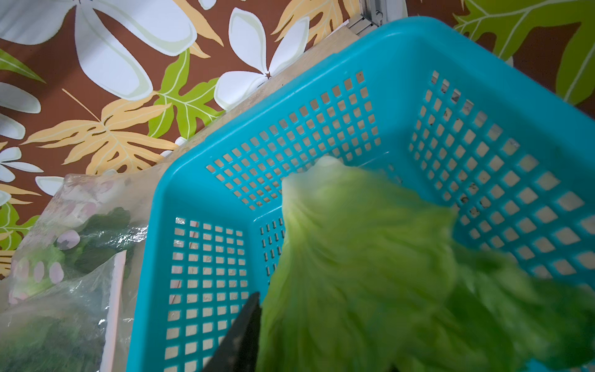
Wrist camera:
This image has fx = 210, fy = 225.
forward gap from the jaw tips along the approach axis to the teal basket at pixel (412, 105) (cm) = 12.4
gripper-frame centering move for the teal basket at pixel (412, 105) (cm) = right by 9.6, up by 6.6
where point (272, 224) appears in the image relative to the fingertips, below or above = above
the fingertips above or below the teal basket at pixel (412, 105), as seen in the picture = below
